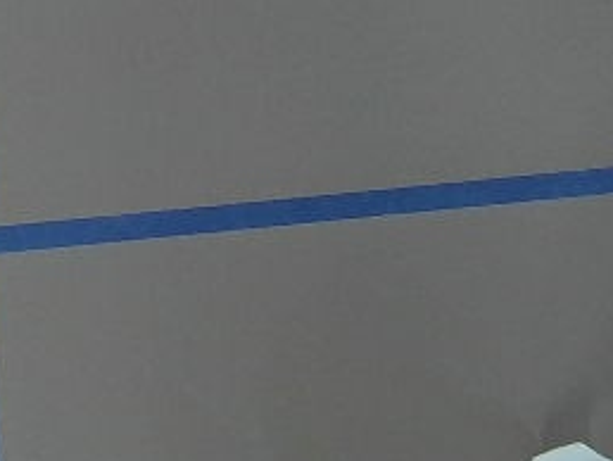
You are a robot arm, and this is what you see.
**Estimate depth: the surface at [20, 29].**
40.0 centimeters, roughly.

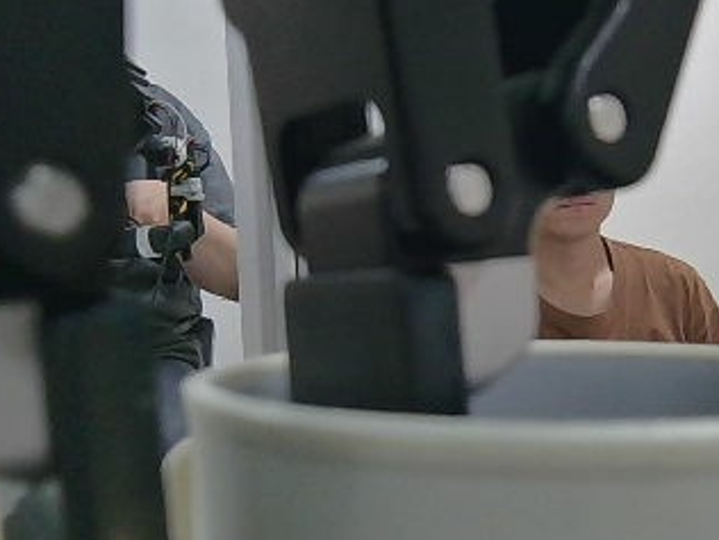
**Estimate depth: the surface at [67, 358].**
9.7 centimeters, roughly.

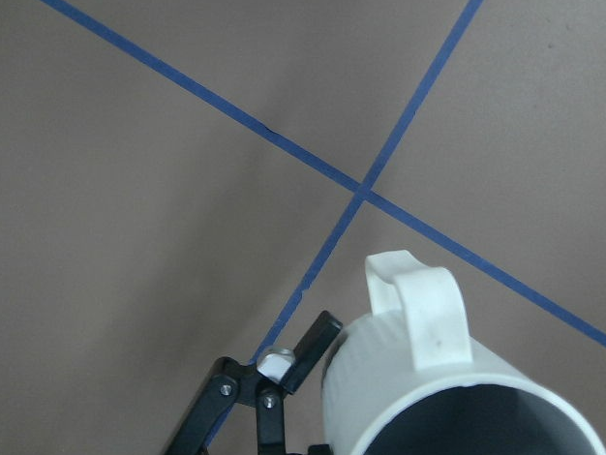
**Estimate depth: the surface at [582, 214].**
39.2 centimeters, roughly.

